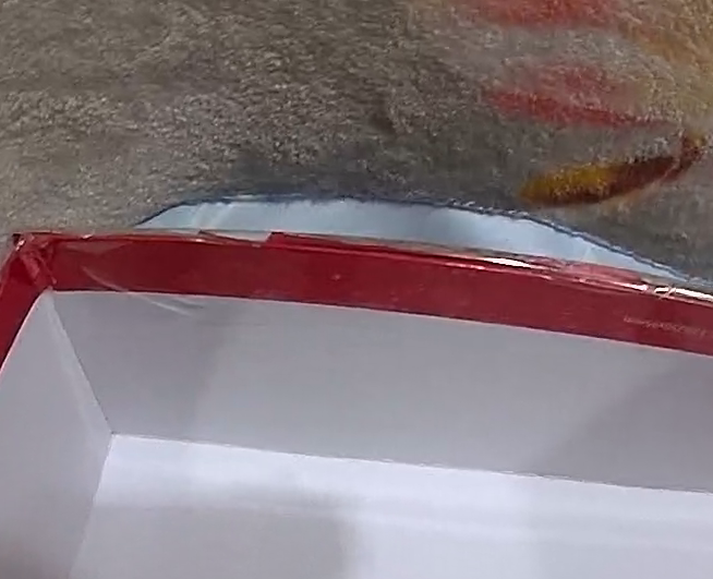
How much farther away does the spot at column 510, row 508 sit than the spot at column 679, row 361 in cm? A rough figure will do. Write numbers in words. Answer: four centimetres
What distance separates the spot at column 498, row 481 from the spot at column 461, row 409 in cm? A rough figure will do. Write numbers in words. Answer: four centimetres
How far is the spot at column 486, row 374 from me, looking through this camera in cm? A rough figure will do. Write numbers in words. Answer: seventeen centimetres
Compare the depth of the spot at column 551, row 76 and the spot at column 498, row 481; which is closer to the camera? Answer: the spot at column 551, row 76
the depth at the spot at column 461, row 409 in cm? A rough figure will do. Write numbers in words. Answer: eighteen centimetres
